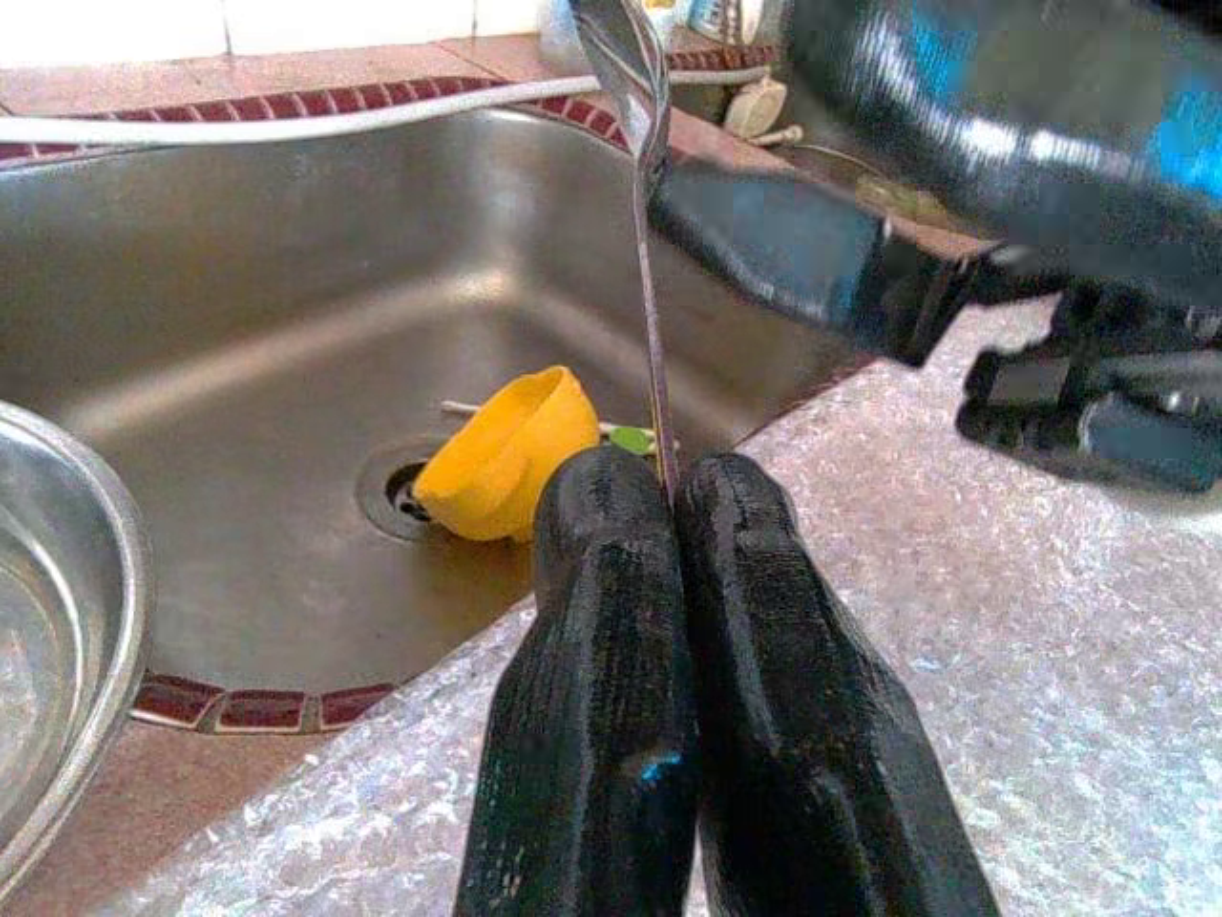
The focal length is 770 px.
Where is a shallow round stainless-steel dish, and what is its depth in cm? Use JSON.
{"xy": [73, 568], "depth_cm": 17.5}
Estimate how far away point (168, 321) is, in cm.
41.6
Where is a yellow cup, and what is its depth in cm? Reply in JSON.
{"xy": [482, 486], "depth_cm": 38.5}
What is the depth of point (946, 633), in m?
0.212
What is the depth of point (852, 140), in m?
0.084
